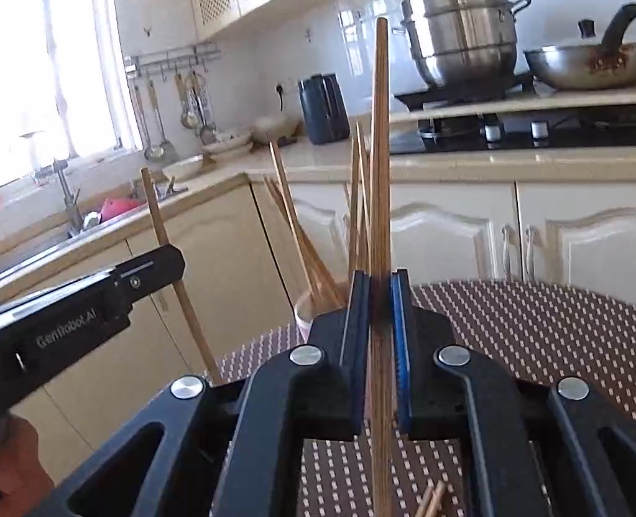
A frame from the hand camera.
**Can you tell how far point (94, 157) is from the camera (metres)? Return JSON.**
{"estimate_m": 1.367}

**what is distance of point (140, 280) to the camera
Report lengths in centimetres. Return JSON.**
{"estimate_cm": 15.1}

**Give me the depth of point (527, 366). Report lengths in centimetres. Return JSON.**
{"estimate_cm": 31.2}

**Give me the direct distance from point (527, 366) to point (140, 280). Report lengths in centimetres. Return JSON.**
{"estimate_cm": 32.4}

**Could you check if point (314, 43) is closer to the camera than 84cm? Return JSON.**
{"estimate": false}

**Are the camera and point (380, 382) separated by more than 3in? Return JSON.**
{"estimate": true}

